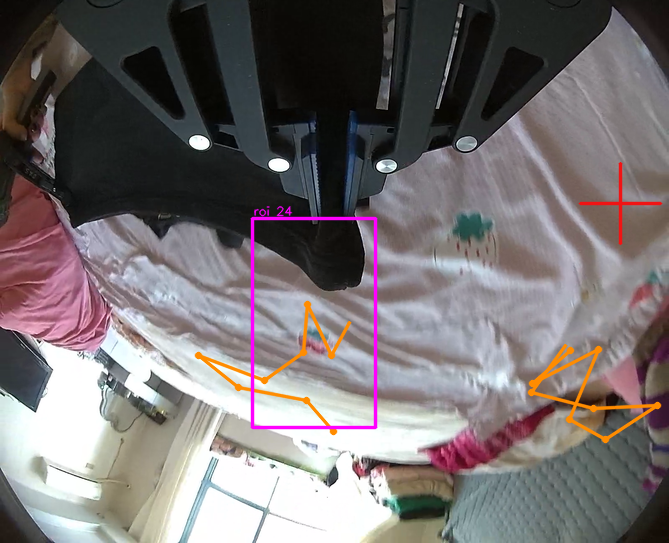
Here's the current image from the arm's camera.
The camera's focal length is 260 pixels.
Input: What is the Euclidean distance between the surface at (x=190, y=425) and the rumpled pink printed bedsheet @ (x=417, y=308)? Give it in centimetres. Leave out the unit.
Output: 298
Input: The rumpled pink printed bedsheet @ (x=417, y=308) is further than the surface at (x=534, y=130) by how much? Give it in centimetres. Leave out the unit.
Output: 15
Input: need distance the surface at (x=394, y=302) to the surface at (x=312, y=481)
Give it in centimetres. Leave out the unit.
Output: 279
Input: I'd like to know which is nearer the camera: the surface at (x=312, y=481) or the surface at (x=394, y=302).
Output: surface at (x=394, y=302)
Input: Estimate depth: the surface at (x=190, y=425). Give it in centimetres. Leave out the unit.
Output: 215
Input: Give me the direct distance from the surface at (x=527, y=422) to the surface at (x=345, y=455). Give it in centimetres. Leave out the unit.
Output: 202
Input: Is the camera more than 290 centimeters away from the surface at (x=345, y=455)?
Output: no
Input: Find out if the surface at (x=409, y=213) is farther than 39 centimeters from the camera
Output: no
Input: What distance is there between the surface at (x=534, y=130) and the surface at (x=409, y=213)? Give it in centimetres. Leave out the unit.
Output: 12
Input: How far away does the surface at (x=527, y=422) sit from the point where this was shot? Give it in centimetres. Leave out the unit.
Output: 36
